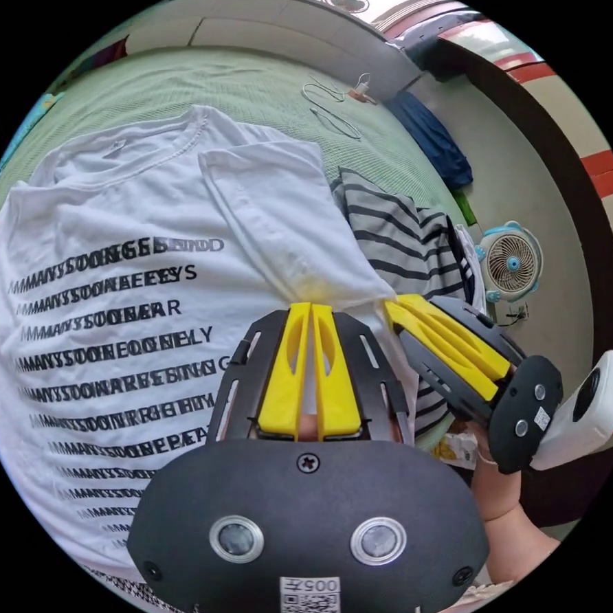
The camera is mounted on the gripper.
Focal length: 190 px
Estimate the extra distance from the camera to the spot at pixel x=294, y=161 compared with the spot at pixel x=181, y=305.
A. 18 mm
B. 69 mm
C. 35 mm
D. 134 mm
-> B
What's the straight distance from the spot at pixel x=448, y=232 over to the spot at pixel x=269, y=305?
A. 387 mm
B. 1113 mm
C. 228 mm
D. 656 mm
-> A
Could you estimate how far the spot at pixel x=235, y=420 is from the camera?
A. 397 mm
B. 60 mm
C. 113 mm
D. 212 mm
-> B
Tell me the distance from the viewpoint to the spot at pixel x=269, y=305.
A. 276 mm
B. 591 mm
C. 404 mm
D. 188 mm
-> D
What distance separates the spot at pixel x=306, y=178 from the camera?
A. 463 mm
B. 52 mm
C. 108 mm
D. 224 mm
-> D
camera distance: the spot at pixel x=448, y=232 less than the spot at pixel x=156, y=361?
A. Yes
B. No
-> B
